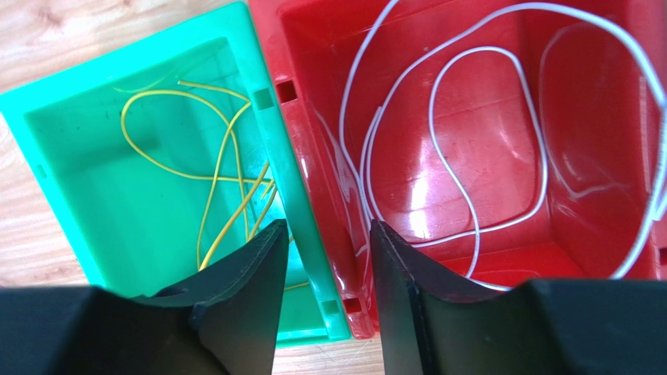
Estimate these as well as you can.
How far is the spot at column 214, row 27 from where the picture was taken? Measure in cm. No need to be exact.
12 cm

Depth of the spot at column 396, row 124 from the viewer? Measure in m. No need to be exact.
0.19 m

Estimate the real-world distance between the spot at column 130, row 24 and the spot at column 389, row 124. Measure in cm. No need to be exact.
17 cm

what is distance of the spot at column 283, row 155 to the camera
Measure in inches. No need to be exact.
5 in

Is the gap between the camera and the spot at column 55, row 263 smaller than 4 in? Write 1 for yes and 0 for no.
0

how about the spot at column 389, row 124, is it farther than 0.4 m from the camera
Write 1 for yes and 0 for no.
0

